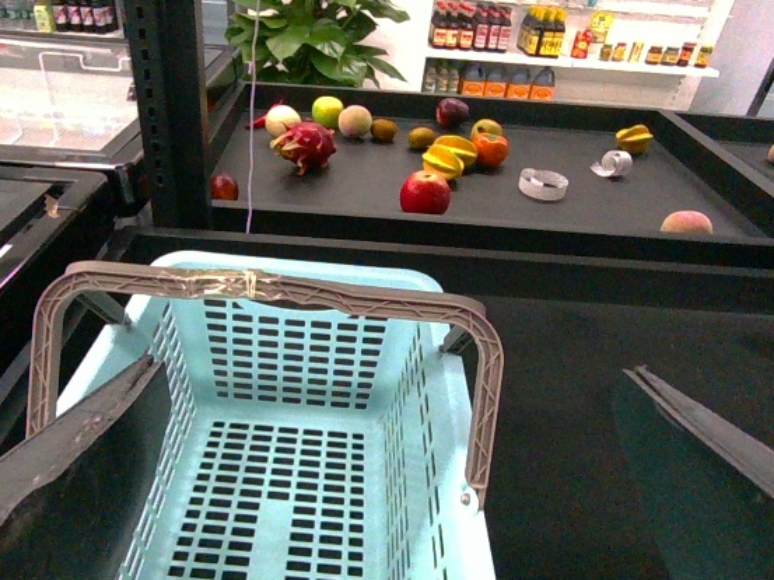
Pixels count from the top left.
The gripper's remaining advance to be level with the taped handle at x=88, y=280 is 0.210 metres.
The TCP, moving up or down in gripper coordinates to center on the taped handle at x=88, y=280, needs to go 0.100 metres down.
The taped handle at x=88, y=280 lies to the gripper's left.
